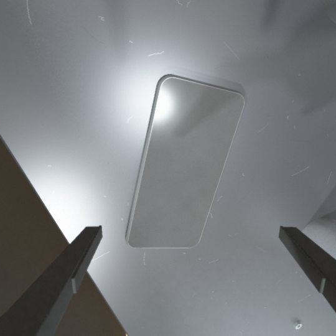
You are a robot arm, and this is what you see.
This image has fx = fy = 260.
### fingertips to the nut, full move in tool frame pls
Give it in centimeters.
17.3 cm right, 26.3 cm down, 18.5 cm forward

